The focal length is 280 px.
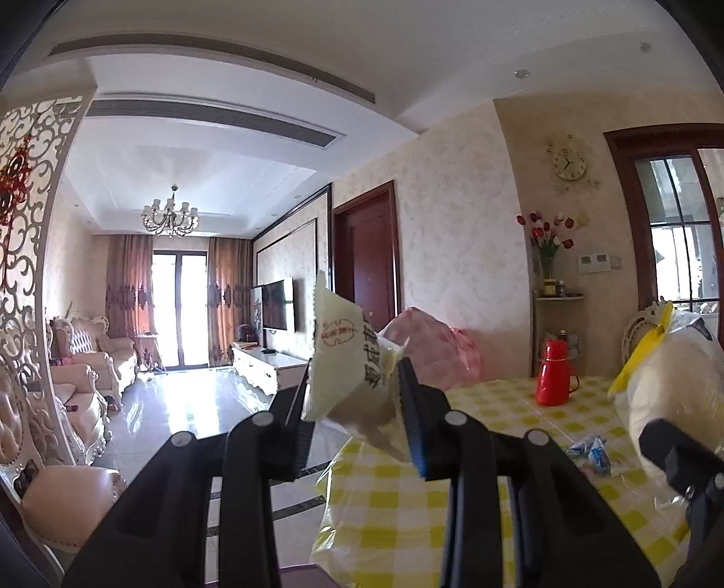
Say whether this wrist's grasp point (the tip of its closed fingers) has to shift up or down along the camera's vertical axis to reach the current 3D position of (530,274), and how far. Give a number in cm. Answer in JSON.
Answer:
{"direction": "up", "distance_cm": 16.7}

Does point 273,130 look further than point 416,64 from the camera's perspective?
Yes

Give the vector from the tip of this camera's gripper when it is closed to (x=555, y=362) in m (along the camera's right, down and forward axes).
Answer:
(0.690, 0.193, 0.668)

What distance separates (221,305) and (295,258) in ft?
7.388

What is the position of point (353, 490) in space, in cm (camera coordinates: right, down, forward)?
(-1.6, 39.9, 47.9)

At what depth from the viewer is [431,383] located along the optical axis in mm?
1397

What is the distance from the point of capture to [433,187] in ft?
6.219

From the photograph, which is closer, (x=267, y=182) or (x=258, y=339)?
(x=267, y=182)

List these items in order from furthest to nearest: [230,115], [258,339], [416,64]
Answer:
[258,339] > [230,115] > [416,64]

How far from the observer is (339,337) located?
0.092m

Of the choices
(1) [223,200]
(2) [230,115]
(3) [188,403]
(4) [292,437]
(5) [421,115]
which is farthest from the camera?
(1) [223,200]

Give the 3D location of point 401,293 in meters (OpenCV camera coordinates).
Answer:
(0.311, -0.035, 2.183)

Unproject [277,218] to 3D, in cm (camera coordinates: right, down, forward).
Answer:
(-131.4, -124.0, 411.1)

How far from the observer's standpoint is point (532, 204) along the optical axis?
153.2 centimetres

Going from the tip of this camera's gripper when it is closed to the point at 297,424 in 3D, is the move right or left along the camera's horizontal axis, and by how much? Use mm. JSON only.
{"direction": "left", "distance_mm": 19}

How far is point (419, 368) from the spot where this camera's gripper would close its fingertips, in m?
1.400

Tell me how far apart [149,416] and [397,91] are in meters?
3.827

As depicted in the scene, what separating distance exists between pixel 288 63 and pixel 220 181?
7.564 feet

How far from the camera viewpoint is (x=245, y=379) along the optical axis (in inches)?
160.08

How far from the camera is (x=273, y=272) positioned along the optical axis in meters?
4.286

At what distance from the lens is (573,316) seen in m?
1.387

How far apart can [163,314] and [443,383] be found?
15.968 ft

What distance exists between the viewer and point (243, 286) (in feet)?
16.870

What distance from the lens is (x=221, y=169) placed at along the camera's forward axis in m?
2.769

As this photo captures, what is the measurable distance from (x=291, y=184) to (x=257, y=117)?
59.83 inches

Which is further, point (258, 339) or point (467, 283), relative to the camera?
point (258, 339)

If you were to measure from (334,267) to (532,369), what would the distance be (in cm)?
212.7
